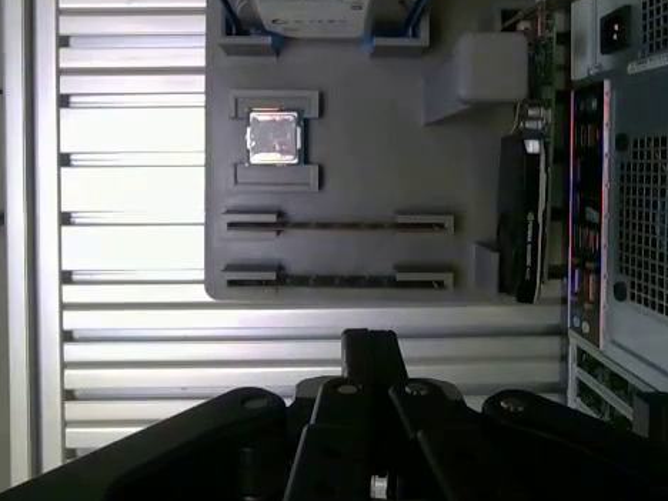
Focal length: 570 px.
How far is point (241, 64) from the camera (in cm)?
36.5
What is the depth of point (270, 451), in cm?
10.1
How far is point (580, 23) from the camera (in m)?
0.365
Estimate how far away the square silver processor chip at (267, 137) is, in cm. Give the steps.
Actual size: about 3.5 cm
Edges: (246, 137), (301, 137)
Size in the image = 301 - 246 = 55 px
Distance from the camera = focal length * actual size / size in the image = 570 * 3.5 / 55 = 36.3 cm
